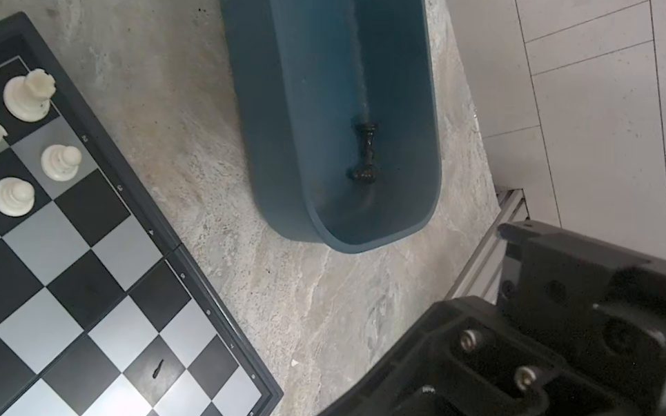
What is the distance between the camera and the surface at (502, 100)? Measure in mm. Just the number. 653
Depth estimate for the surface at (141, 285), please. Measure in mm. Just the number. 245
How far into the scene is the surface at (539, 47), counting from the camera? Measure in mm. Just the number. 601
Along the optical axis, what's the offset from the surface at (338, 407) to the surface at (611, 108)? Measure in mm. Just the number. 469
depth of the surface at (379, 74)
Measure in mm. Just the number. 412
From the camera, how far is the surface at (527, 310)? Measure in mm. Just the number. 140
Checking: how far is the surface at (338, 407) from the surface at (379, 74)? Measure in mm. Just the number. 332
